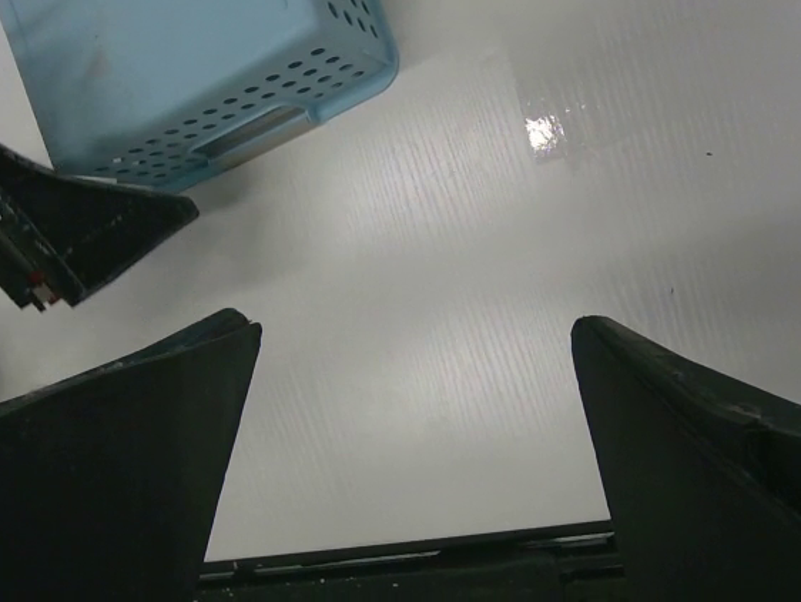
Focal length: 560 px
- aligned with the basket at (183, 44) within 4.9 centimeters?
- No
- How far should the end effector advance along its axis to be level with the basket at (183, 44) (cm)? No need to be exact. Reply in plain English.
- Measured along the approach axis, the fingertips are short of the basket at (183, 44) by 18 centimeters.
